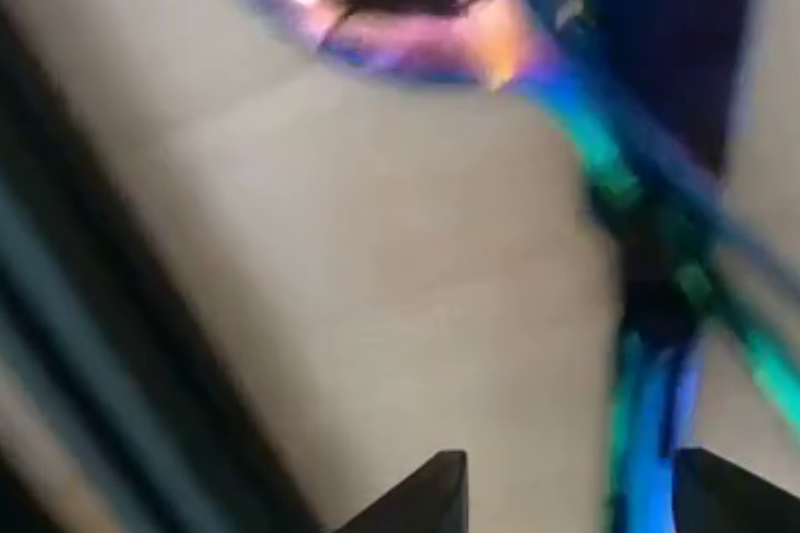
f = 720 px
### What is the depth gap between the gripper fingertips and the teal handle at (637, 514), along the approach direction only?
0.014 m

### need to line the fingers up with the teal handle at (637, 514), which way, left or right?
right

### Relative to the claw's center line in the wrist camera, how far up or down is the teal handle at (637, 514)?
down: 0.013 m

